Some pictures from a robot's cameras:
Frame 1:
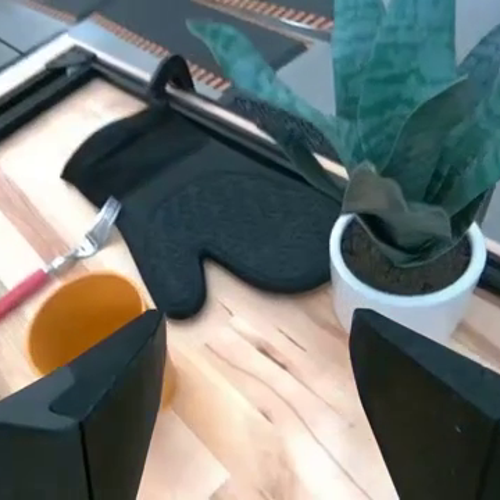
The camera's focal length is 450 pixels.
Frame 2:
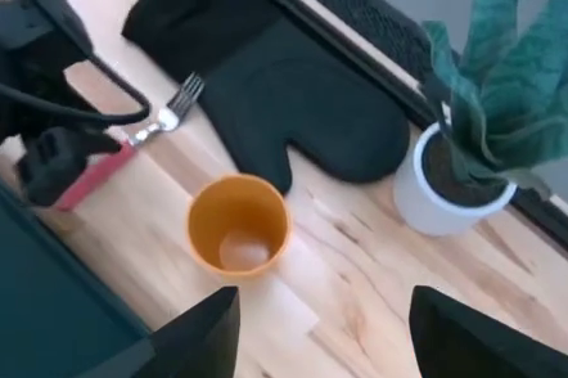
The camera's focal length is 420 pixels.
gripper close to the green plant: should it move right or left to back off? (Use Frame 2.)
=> Left.
